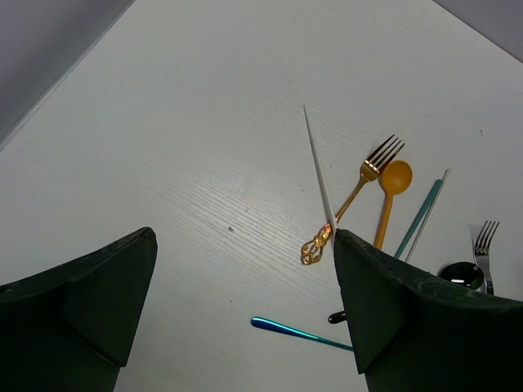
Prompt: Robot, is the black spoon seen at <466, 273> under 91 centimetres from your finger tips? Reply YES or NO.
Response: YES

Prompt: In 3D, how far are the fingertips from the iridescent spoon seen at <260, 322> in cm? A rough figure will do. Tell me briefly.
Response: Looks like 24 centimetres.

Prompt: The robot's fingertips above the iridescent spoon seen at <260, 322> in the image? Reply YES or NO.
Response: YES.

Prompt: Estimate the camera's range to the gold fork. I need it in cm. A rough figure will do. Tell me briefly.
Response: About 43 centimetres from the camera.

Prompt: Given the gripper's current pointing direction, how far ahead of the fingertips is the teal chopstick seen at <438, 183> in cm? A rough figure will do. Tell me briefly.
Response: About 22 centimetres, forward only.

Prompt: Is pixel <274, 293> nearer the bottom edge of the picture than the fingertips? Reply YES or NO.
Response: YES.

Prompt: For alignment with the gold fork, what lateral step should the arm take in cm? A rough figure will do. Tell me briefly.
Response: About 18 centimetres right, I think.

